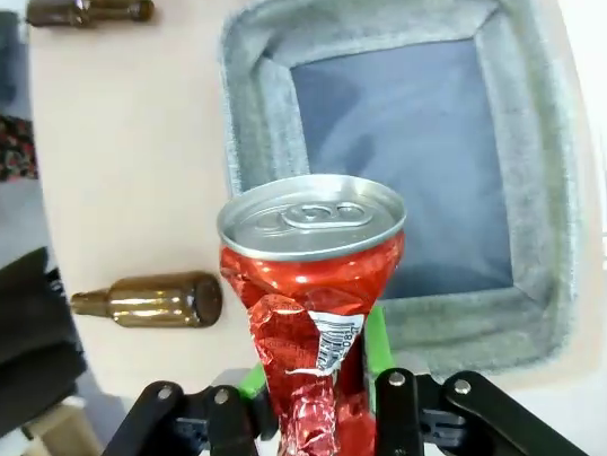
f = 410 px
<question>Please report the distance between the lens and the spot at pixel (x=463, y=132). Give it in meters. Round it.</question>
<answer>0.30 meters.</answer>
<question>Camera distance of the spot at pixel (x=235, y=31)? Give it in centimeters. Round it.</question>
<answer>27 centimeters.</answer>
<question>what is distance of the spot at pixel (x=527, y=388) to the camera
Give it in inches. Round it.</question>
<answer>13 inches.</answer>
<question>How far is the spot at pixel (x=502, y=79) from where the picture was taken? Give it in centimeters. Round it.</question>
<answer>28 centimeters.</answer>
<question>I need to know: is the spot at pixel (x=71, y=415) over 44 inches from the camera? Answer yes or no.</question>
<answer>Yes.</answer>
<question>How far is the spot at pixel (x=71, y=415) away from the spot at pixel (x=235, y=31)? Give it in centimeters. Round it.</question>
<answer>220 centimeters.</answer>
